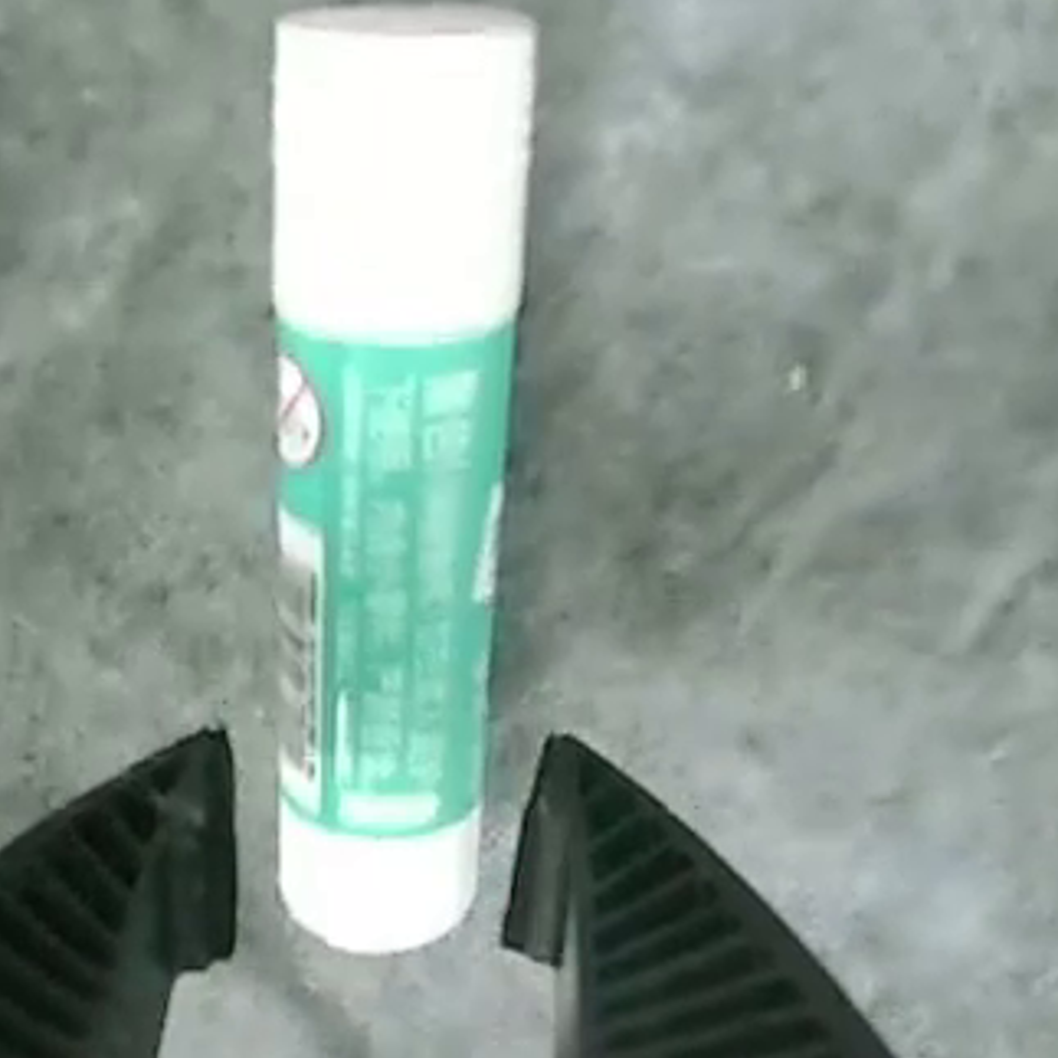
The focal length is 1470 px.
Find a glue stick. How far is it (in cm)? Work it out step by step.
Position in the image: (401, 417)
Endpoints: (280, 481), (506, 481)
Span in the image = 506 - 280 = 226 px
Physical span ~ 2.0 cm
Depth = focal length * physical span / span in the image = 1470 * 2.0 / 226 = 13.0 cm
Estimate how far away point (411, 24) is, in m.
0.113
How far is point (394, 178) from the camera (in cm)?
11.1
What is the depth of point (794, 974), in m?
0.101
